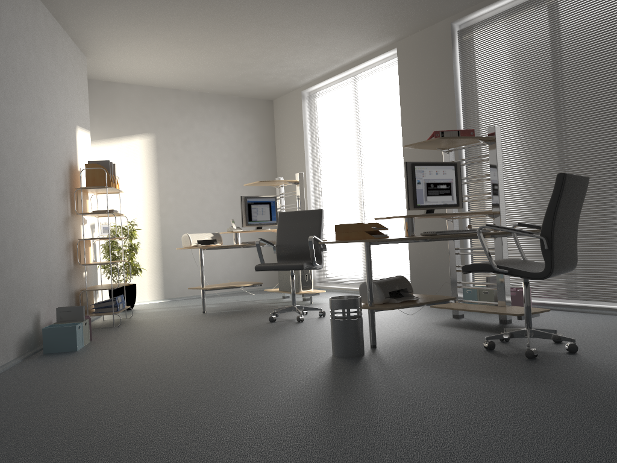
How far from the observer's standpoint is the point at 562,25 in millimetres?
4682

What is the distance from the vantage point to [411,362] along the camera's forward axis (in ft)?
10.3

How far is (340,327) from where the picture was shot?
336cm

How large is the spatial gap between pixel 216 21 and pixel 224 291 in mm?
3955

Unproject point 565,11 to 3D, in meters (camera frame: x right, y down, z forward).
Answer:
(2.24, -1.91, 4.66)

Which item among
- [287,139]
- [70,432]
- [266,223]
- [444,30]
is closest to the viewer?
[70,432]

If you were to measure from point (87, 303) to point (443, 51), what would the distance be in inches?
176

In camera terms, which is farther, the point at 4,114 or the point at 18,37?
the point at 18,37

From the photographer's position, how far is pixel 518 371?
2.82m

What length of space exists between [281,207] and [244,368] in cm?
385

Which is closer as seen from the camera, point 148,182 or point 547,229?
point 547,229

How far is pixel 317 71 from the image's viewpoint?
7.18 metres

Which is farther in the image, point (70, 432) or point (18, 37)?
point (18, 37)

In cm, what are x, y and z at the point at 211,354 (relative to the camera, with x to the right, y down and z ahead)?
(-67, 85, 368)

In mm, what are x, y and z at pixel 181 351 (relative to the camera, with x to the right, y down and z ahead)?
(-911, 864, 3839)

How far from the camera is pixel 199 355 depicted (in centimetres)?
366

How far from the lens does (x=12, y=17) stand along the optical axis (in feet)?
13.3

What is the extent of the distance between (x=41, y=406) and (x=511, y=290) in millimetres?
3886

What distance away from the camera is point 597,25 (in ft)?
14.6

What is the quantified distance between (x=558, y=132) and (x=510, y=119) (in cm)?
52

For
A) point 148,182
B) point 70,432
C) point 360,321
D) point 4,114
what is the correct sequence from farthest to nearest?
point 148,182, point 4,114, point 360,321, point 70,432

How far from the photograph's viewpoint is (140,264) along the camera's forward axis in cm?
724

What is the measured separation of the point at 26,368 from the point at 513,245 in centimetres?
425
